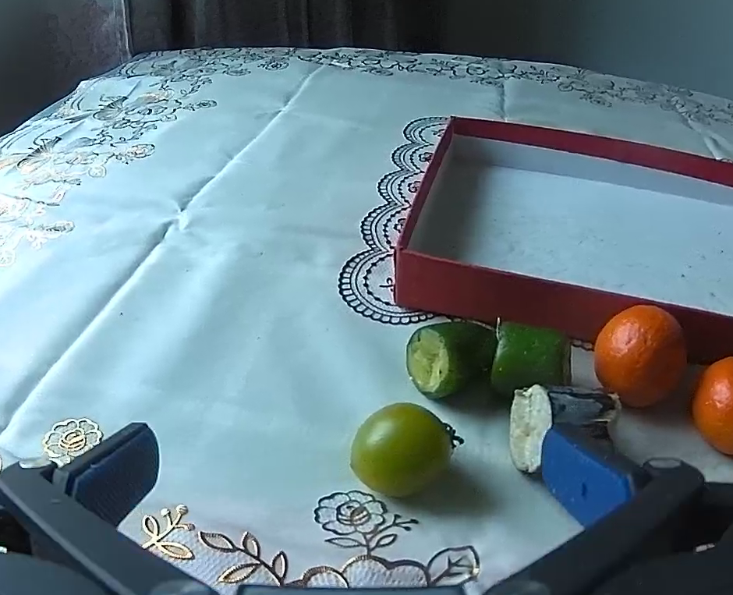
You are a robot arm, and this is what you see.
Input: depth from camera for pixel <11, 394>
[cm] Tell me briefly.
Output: It's roughly 23 cm from the lens.
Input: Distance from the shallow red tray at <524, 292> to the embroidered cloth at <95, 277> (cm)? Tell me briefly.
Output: Around 23 cm.
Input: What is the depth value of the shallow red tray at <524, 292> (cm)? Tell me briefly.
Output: Somewhere near 26 cm.
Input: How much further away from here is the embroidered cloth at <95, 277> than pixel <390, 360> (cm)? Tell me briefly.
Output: Around 5 cm deeper.
